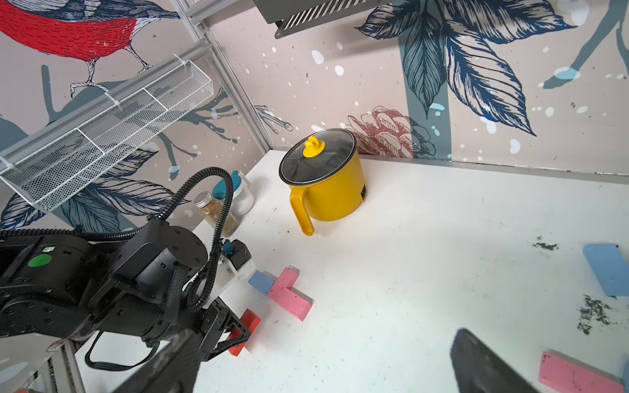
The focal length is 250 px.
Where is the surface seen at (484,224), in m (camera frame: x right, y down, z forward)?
(0.285, 0.043, 0.415)

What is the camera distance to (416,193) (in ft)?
1.701

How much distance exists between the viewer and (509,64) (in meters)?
0.402

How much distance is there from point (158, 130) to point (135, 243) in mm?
467

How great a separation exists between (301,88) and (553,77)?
527mm

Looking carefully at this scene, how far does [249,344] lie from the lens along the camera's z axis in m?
0.441

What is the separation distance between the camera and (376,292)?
1.355ft

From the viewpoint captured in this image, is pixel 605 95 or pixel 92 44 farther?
pixel 92 44

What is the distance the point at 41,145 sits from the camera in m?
0.523

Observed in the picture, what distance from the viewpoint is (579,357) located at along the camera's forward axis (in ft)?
0.884

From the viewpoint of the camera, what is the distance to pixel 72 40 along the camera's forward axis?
0.573m

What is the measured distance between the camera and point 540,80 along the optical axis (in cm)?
39.0

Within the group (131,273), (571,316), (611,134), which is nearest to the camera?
(131,273)

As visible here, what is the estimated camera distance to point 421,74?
0.493m

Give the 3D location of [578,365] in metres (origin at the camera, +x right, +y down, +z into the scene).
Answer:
(0.289, 0.172, 0.266)

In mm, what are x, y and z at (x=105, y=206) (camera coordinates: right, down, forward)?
(-523, 23, 661)

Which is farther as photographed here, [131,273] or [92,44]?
[92,44]

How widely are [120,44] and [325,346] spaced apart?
2.532 feet

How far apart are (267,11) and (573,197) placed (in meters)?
0.554

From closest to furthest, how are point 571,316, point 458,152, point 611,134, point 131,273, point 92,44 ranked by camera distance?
point 131,273 < point 571,316 < point 611,134 < point 458,152 < point 92,44

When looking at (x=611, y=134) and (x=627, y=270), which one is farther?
(x=611, y=134)

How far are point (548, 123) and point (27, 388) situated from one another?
1145 mm

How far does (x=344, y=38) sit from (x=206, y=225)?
22.79 inches
